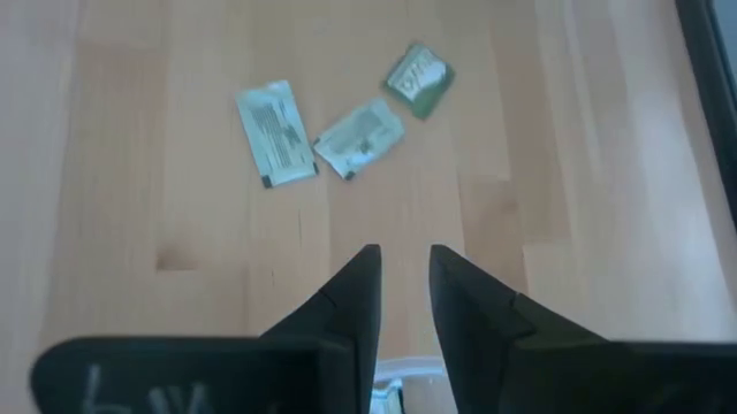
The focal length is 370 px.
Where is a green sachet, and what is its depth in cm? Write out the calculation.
Position in the image: (418, 81)
Edge pixels: (397, 63), (441, 97)
Apparent span = √((441 − 397)² + (97 − 63)²) = 56 px
True span ≈ 4.0 cm
Depth = focal length × true span / apparent span = 370 × 4.0 / 56 = 26.4 cm
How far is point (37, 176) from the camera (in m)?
0.190
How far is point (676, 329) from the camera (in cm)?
29.9
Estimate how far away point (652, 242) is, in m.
0.312
